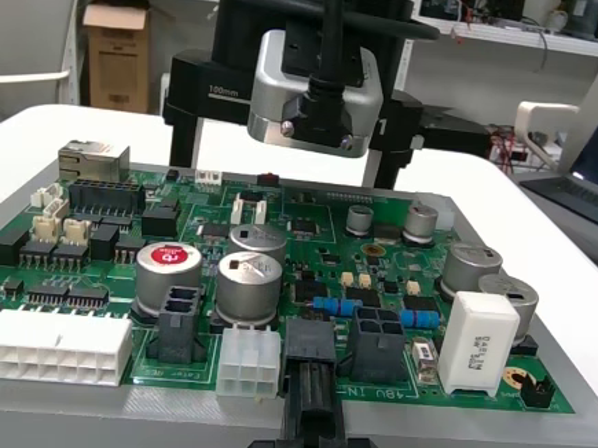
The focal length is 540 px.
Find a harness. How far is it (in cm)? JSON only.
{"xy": [314, 400], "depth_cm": 11.7}
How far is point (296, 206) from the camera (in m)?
0.239
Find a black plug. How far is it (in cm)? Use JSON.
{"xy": [307, 341], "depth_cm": 13.6}
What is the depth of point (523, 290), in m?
0.162
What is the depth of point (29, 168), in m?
0.593
